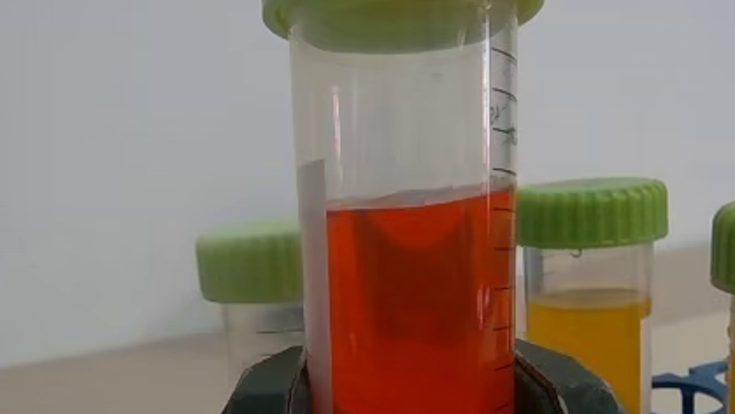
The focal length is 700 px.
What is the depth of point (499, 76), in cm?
7.9
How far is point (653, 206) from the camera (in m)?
0.15
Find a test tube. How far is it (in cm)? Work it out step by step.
Location: (588, 232)
Edge pixels: (527, 306), (651, 306)
Size in the image = 651 - 527 = 124 px
Actual size ≈ 2.8 cm
Depth = focal length * actual size / size in the image = 700 * 2.8 / 124 = 15.8 cm
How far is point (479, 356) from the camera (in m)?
0.08
